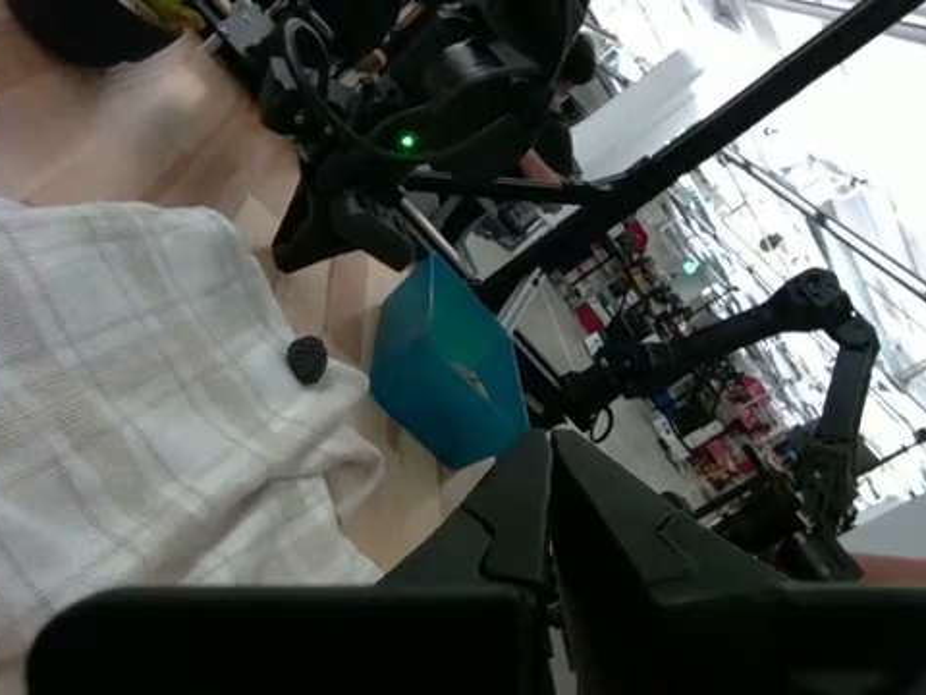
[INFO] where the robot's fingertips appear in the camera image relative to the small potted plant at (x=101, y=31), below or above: below
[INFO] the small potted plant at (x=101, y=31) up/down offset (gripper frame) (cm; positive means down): -11.3
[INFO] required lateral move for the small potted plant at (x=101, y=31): left
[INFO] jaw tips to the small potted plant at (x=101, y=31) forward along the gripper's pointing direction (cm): 33.7
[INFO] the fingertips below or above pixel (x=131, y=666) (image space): above
